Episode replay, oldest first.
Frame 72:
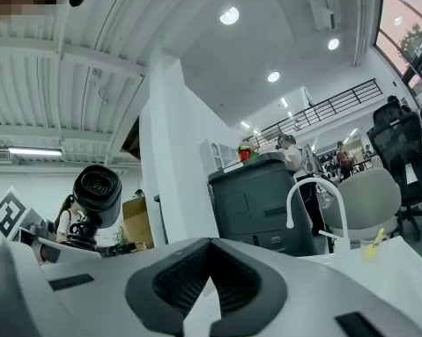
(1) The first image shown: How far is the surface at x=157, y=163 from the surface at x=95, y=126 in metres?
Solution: 2.39
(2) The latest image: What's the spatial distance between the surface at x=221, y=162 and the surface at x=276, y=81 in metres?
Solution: 5.04
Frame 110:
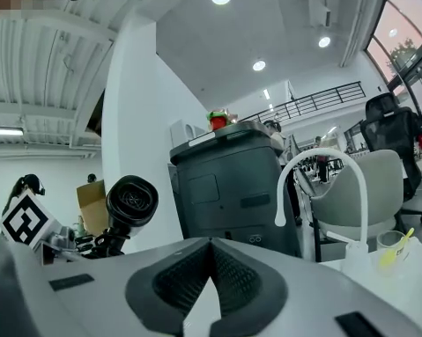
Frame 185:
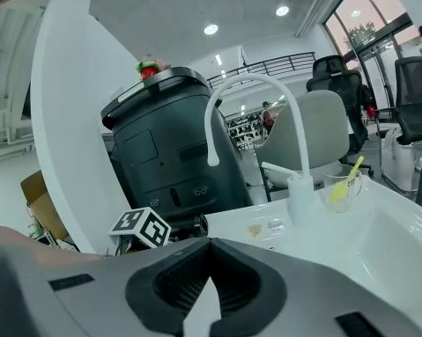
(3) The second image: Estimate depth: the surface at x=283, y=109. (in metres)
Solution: 5.26
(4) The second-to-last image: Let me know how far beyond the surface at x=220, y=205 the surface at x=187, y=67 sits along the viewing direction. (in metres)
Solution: 3.89
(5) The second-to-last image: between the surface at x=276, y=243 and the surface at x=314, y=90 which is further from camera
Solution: surface at x=314, y=90
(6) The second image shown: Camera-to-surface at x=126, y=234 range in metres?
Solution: 0.16
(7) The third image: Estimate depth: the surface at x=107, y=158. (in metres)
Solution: 0.50
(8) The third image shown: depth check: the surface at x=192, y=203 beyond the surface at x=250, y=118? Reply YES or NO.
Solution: NO.
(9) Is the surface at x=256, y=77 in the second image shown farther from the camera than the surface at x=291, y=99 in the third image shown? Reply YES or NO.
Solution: YES.
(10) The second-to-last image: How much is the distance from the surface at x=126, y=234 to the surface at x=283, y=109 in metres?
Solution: 6.70
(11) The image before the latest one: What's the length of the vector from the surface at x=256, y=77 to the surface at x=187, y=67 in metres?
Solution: 2.92
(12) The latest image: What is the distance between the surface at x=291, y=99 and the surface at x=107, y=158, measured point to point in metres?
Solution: 0.68
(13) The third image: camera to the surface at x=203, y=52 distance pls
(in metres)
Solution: 4.54
